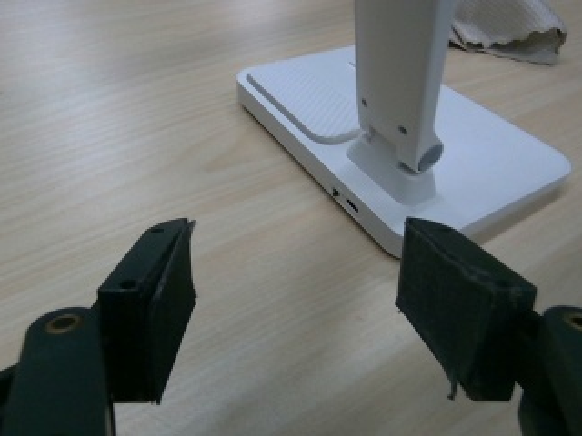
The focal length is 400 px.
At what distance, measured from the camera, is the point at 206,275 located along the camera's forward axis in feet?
0.567

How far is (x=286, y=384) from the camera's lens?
0.470 feet

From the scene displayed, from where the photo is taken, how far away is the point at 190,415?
0.134 metres

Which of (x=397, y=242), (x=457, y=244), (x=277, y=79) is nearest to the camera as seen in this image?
(x=457, y=244)

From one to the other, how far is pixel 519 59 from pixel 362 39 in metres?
0.238

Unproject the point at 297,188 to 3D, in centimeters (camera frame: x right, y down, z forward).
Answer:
(0.3, -1.6, 21.3)

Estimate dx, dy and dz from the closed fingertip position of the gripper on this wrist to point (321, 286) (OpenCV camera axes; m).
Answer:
(0.011, 0.022, 0.059)

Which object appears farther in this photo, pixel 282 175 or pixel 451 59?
pixel 451 59

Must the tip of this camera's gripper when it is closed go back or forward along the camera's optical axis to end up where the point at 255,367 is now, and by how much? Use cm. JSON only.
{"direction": "forward", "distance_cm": 3.2}

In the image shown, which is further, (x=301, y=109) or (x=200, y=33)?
(x=200, y=33)

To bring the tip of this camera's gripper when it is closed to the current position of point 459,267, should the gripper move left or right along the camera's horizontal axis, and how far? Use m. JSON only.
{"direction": "right", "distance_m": 0.030}

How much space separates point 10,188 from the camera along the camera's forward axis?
203mm

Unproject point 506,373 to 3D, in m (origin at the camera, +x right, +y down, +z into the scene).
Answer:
(0.039, 0.028, 0.073)

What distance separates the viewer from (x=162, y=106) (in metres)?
0.261

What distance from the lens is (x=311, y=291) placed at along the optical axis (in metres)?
0.170

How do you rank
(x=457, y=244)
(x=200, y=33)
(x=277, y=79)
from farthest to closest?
(x=200, y=33) > (x=277, y=79) > (x=457, y=244)

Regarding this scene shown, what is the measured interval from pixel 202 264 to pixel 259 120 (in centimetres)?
10.5

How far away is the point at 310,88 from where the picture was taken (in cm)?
24.1

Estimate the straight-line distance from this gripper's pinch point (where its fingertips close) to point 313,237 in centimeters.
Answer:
7.7

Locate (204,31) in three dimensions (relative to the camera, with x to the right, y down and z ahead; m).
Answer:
(-0.076, -0.164, 0.342)

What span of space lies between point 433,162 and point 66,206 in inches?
7.13

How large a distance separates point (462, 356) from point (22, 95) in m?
0.311

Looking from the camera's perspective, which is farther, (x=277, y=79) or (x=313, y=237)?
(x=277, y=79)

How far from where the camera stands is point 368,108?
0.575ft

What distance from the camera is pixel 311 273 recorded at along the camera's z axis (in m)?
0.177

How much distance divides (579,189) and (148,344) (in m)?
0.241

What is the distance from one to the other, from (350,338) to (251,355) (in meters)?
0.039
